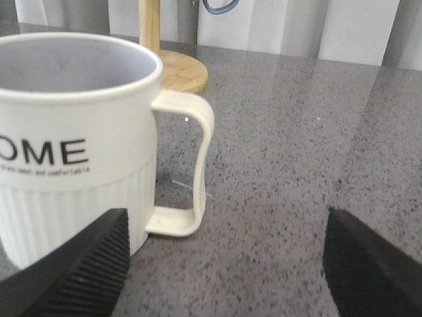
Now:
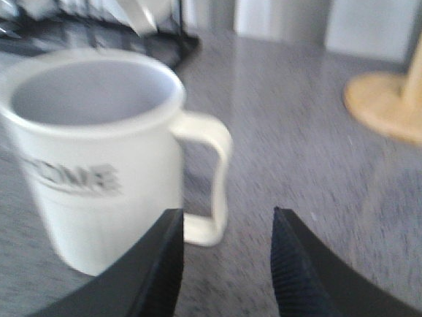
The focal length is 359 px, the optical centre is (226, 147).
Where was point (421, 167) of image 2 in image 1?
hidden
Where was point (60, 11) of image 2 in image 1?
out of view
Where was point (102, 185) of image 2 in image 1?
moved
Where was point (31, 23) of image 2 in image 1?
out of view
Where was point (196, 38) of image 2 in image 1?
out of view
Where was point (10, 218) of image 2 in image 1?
out of view
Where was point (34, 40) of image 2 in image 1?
out of view
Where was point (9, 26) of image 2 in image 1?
out of view
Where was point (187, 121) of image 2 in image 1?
moved
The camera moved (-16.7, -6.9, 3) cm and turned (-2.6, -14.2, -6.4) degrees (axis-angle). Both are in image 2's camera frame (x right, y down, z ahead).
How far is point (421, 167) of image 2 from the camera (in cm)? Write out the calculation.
Match in image 1: hidden, so can't triangulate
Depth ≈ 30.9 cm
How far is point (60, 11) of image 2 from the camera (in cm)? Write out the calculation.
Match in image 1: out of view, so can't triangulate
Depth ≈ 51.6 cm
